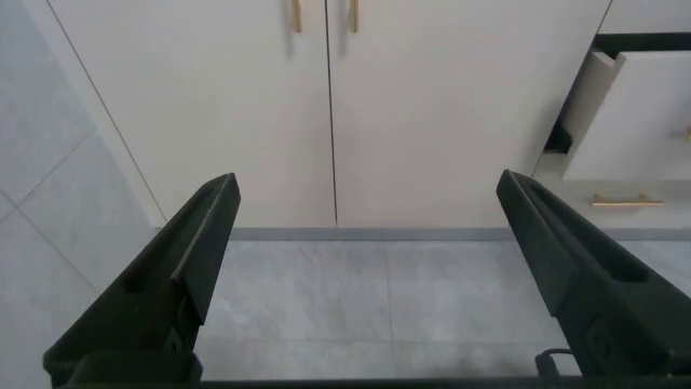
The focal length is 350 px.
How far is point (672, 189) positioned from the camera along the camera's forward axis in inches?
27.58

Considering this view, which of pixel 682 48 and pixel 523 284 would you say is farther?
pixel 523 284

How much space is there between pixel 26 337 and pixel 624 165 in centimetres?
94.1

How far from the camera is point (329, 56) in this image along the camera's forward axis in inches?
19.86

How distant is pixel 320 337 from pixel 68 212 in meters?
0.49

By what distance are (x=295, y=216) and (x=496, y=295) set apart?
480mm

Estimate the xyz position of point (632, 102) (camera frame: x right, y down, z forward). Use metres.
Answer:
(0.419, -0.138, 0.501)

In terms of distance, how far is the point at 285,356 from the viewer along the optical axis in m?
0.69

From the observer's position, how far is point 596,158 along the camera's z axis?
576mm

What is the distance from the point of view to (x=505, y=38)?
48.5cm

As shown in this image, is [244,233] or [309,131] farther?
[244,233]

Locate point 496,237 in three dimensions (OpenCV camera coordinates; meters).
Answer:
(0.385, 0.101, 0.880)

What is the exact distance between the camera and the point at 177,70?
51.7 cm

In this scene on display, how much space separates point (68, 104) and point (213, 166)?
0.753 ft

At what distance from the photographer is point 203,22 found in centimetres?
46.9

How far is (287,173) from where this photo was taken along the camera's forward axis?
0.66 m

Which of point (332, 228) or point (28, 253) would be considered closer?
point (28, 253)

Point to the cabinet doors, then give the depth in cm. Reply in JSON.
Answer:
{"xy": [432, 97], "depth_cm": 55.0}
